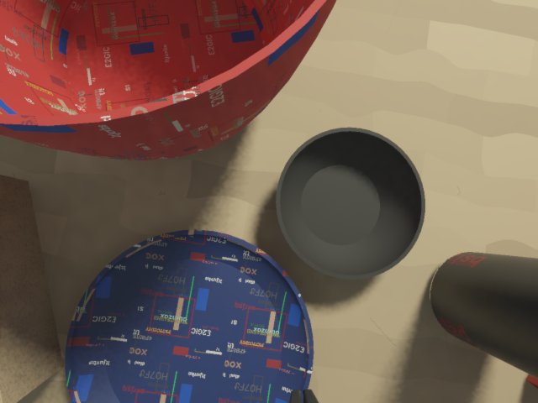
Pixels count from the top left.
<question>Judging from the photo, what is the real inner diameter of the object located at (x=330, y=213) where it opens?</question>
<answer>78 mm.</answer>
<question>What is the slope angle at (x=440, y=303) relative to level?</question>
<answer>90°.</answer>
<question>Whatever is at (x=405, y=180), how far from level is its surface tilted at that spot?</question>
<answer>63°.</answer>
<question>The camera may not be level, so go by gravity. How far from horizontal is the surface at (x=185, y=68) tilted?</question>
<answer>0°.</answer>
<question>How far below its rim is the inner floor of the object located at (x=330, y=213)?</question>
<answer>21 mm.</answer>
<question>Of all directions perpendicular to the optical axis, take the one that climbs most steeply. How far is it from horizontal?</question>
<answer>6°.</answer>
